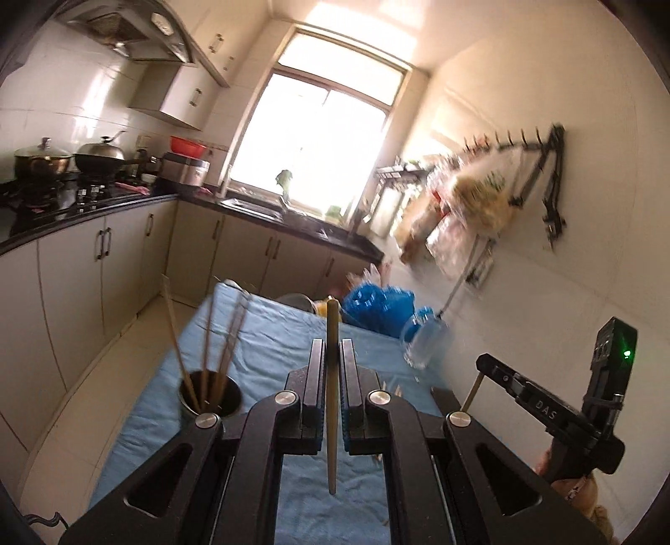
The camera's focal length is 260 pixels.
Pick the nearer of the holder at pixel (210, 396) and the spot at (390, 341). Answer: The holder at pixel (210, 396).
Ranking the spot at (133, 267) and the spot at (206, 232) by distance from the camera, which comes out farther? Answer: The spot at (206, 232).
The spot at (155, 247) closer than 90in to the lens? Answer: Yes.
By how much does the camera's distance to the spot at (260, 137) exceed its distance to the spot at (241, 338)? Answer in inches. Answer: 54.3in.
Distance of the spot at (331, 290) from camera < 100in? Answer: Yes.
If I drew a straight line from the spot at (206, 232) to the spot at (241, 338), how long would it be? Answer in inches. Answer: 48.8in.
